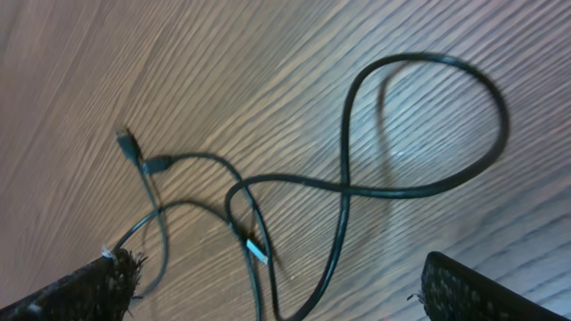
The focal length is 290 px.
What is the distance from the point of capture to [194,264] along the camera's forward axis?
0.283 metres

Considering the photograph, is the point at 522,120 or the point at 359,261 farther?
the point at 359,261

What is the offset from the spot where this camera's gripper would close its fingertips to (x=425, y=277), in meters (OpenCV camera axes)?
(0.047, 0.005, 0.000)

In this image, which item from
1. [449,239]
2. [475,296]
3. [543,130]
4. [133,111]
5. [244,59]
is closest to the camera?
[475,296]

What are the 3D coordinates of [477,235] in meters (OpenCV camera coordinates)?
(0.116, 0.046, 0.171)

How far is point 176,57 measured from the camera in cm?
27.7

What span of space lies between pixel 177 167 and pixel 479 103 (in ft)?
0.822

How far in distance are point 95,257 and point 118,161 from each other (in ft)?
0.444

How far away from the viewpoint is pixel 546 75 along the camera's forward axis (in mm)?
152

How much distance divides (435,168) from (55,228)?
0.485 metres

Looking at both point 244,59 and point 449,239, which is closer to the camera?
point 449,239

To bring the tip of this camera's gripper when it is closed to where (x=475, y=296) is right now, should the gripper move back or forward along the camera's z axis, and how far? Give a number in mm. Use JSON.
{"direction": "back", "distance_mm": 24}

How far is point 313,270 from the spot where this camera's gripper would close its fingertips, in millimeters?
140

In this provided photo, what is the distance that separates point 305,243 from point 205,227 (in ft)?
0.335

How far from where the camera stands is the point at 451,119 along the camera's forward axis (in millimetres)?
174

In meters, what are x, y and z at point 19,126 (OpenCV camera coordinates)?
(-0.405, -0.050, 0.441)

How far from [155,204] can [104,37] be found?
0.661 ft

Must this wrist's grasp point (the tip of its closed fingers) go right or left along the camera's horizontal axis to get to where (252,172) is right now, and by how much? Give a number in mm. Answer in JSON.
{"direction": "left", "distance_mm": 26}

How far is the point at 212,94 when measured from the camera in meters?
0.259

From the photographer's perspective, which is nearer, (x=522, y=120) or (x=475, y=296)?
(x=475, y=296)

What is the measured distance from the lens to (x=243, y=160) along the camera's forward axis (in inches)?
9.75

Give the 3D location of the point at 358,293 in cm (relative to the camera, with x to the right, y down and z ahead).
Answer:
(5.4, 9.7, 20.8)

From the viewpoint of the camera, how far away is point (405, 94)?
0.185 m

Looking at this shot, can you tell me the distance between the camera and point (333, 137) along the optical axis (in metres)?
0.209

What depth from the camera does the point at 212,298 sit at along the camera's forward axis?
0.274 meters

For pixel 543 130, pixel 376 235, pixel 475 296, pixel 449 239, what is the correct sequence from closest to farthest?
pixel 475 296, pixel 543 130, pixel 449 239, pixel 376 235

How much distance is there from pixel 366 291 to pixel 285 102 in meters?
0.151
